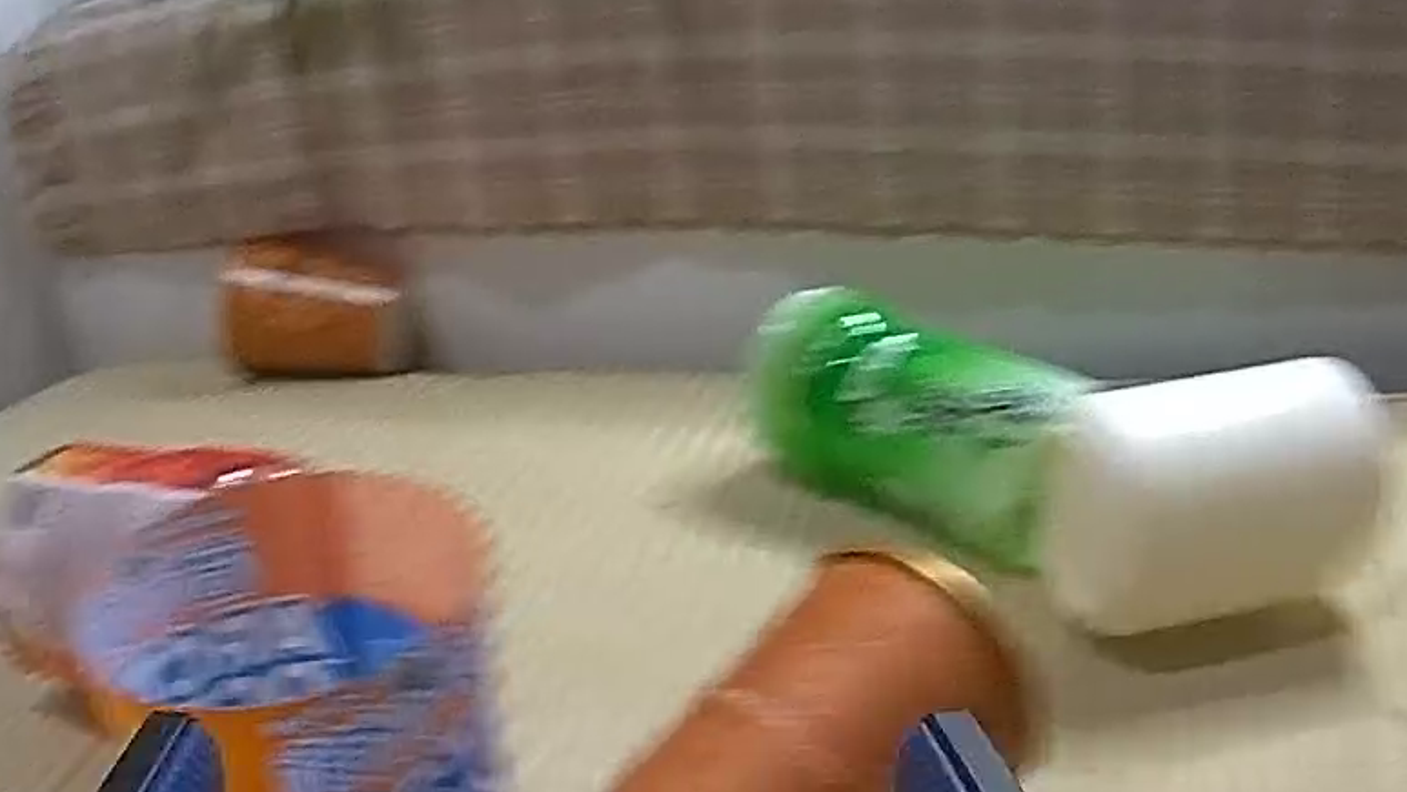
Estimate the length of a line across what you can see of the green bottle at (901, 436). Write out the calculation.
Real span ~ 6.2 cm
Opposite edges: (875, 505), (942, 332)
Span in the image = sqrt((942 - 875)**2 + (505 - 332)**2) = 186 px
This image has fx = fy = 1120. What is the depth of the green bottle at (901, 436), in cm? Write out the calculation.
Depth = focal length * real span / span in the image = 1120 * 6.2 / 186 = 37.3 cm
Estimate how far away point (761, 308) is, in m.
0.500
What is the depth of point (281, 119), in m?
0.536
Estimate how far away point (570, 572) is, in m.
0.376
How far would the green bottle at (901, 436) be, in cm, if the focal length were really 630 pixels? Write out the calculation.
Depth = focal length * real span / span in the image = 630 * 6.2 / 186 = 21.0 cm
